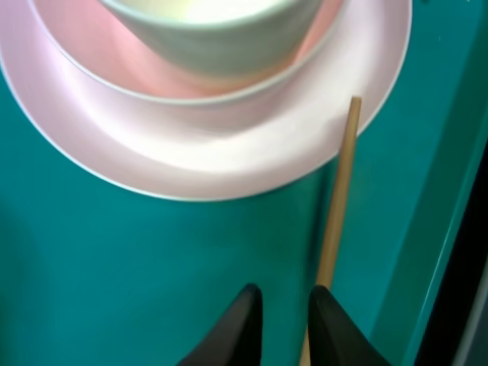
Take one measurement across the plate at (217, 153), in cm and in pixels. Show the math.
Real size: about 15.7 cm
Opposite edges: (16, 100), (384, 100)
Size in pixels = 384 - 16 = 368 px
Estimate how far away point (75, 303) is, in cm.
15.1
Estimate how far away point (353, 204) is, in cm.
15.9
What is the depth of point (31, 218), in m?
0.155
